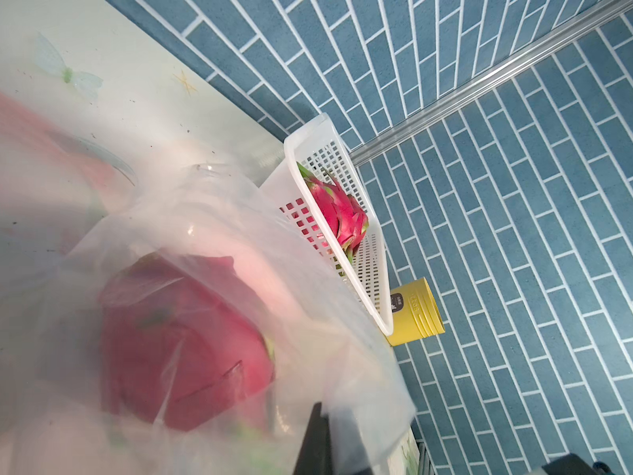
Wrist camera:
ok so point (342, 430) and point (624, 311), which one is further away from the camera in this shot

Point (624, 311).

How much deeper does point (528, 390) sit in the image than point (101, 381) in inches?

15.6 in.

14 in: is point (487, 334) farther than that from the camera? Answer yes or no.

Yes.

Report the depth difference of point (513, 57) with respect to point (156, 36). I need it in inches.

9.6 in.

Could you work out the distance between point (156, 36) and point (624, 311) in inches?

35.7 in.

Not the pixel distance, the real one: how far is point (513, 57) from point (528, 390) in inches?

27.5 in.

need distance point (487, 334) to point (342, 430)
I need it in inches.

26.4 in.

